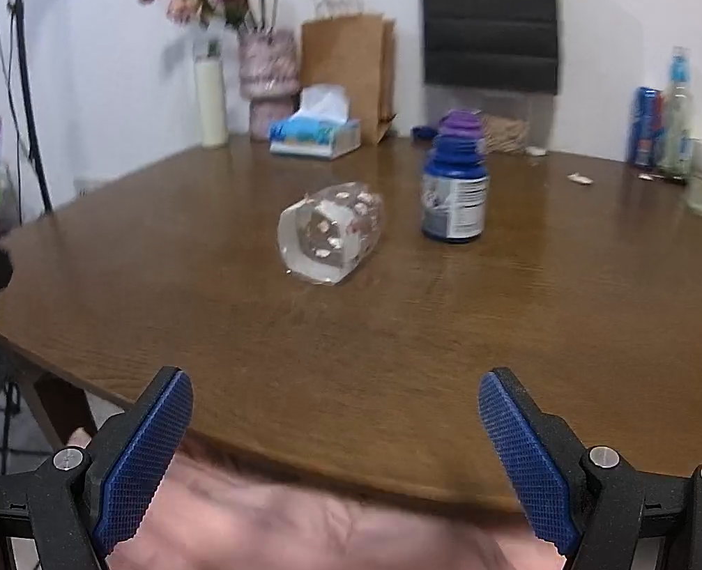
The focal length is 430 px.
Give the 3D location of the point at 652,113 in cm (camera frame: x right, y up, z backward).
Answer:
(58.6, 31.4, -62.4)

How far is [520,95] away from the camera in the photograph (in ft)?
2.427

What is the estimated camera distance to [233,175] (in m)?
0.621

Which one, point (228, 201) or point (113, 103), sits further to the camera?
point (113, 103)

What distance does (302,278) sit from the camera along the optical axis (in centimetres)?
35.4

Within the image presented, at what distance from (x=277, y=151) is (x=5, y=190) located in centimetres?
146.8

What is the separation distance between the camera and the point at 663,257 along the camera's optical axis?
369mm

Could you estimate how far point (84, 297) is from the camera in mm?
327

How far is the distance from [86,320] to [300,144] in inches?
19.51

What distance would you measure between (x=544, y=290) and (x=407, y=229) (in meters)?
0.159

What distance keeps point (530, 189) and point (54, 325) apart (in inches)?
22.73

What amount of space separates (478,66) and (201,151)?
21.55 inches

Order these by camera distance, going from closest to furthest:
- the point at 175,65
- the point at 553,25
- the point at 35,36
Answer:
1. the point at 553,25
2. the point at 175,65
3. the point at 35,36

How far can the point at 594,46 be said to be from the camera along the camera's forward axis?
63.8cm

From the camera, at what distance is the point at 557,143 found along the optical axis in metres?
0.766

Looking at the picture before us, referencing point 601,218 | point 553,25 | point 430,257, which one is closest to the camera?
point 430,257

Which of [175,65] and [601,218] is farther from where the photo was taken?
[175,65]

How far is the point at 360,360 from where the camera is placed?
265 mm

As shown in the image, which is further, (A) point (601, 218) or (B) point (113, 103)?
(B) point (113, 103)

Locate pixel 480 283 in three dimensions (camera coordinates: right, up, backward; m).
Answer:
(0.106, 0.000, -0.340)

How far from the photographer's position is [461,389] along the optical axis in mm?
239

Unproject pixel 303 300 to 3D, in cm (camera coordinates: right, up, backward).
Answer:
(-3.6, -1.2, -32.4)

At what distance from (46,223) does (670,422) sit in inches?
27.63
